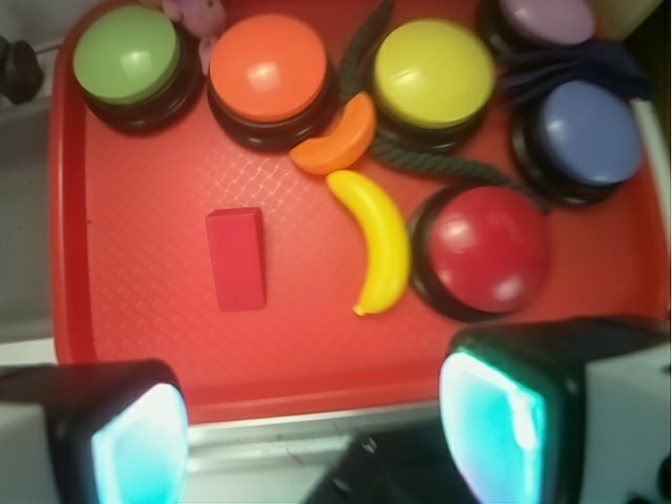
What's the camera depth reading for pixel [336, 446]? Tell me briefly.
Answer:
I'd say 20.7 centimetres.
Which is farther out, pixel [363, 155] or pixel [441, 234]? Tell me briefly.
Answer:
I'd go with pixel [363, 155].
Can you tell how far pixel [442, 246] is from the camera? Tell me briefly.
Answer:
Looks like 19.4 centimetres.
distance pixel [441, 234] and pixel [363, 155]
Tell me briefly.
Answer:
Just about 7.5 centimetres.
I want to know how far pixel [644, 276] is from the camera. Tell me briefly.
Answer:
21.9 centimetres or so.
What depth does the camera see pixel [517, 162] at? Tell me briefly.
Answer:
The camera is 22.5 centimetres from pixel [517, 162].
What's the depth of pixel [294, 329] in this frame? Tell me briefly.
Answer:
21.6 centimetres, roughly.
